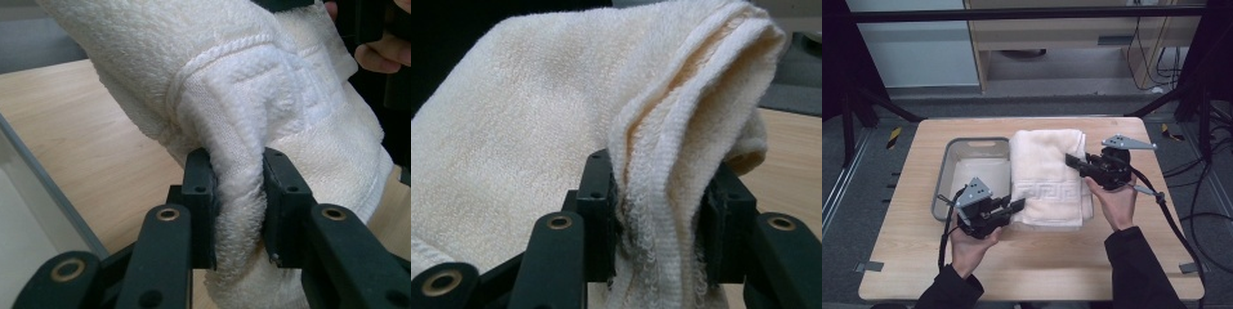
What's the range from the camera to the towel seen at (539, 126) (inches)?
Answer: 4.2
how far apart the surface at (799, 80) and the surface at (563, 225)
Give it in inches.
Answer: 67.7
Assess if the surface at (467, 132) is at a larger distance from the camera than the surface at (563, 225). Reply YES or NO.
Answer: YES
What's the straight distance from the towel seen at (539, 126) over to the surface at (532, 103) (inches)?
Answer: 0.4
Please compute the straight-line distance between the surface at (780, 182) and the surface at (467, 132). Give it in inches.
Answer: 13.4
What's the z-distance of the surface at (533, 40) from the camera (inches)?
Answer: 4.7
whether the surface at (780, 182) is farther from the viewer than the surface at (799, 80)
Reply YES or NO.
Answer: NO
